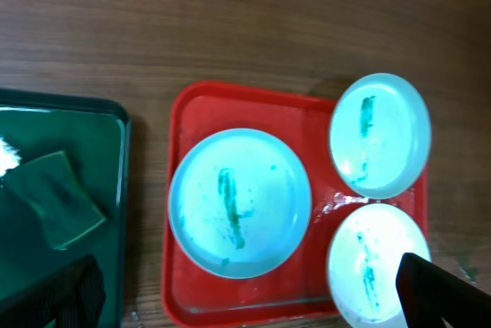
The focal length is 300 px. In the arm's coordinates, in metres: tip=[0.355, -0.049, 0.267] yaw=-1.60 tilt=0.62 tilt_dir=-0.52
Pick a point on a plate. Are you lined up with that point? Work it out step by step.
Plate: pixel (238, 200)
Where the gripper would land if lowered vertically: (177, 211)
Offset right in the picture ≈ 0.077 m
Offset up in the picture ≈ 0.011 m
Picture right, in the arm's axes = (cos(yaw), sin(yaw)) = (cos(-1.60), sin(-1.60)) = (-0.029, -1.000)
Picture up, in the arm's axes = (-sin(yaw), cos(yaw)) = (1.000, -0.029)
Move = offset right * picture right + offset up * picture up = 0.077 * (-0.029, -1.000) + 0.011 * (1.000, -0.029) = (0.009, -0.077) m
Goal = tip + move = (0.355, -0.049) + (0.009, -0.077) = (0.364, -0.126) m
Length of the move = sqrt(0.009^2 + (-0.077)^2) = 0.078 m
Lined up (within 0.02 m)? 0.078 >= 0.02, so no
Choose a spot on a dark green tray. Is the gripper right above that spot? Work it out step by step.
Dark green tray: pixel (79, 126)
Where the gripper would land if lowered vertically: (177, 211)
Offset right in the picture ≈ -0.110 m
Offset up in the picture ≈ 0.095 m
Picture right, in the arm's axes = (cos(yaw), sin(yaw)) = (cos(-1.60), sin(-1.60)) = (-0.029, -1.000)
Picture up, in the arm's axes = (-sin(yaw), cos(yaw)) = (1.000, -0.029)
Move = offset right * picture right + offset up * picture up = -0.110 * (-0.029, -1.000) + 0.095 * (1.000, -0.029) = (0.098, 0.107) m
Goal = tip + move = (0.355, -0.049) + (0.098, 0.107) = (0.453, 0.058) m
Length of the move = sqrt(0.098^2 + 0.107^2) = 0.145 m
Lined up (within 0.02 m)? 0.145 >= 0.02, so no
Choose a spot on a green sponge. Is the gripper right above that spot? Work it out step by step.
Green sponge: pixel (41, 181)
Where the gripper would land if lowered vertically: (177, 211)
Offset right in the picture ≈ -0.143 m
Offset up in the picture ≈ 0.033 m
Picture right, in the arm's axes = (cos(yaw), sin(yaw)) = (cos(-1.60), sin(-1.60)) = (-0.029, -1.000)
Picture up, in the arm's axes = (-sin(yaw), cos(yaw)) = (1.000, -0.029)
Move = offset right * picture right + offset up * picture up = -0.143 * (-0.029, -1.000) + 0.033 * (1.000, -0.029) = (0.037, 0.142) m
Goal = tip + move = (0.355, -0.049) + (0.037, 0.142) = (0.392, 0.093) m
Length of the move = sqrt(0.037^2 + 0.142^2) = 0.147 m
Lined up (within 0.02 m)? 0.147 >= 0.02, so no
